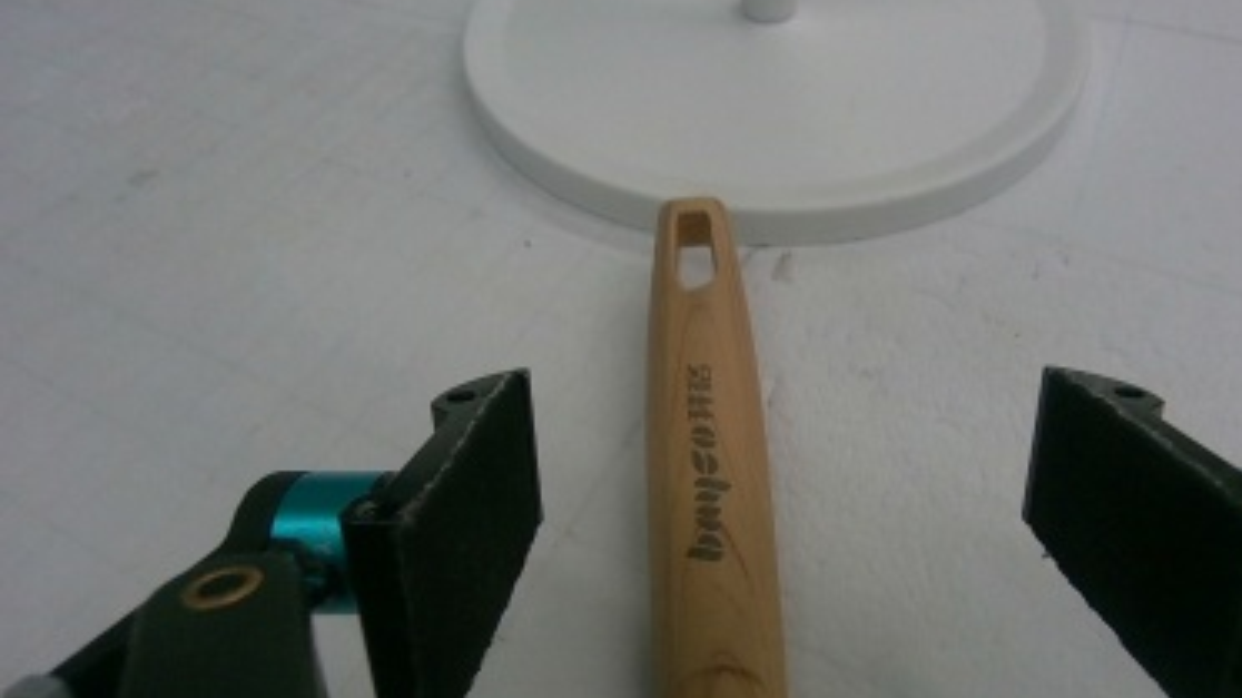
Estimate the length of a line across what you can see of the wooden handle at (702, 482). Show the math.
True size ≈ 2.2 cm
Opposite edges: (648, 486), (768, 478)
Apparent size = √((768 - 648)² + (486 - 478)²) = 120 px
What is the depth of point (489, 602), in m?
0.082
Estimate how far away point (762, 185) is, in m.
0.194
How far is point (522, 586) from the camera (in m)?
0.143
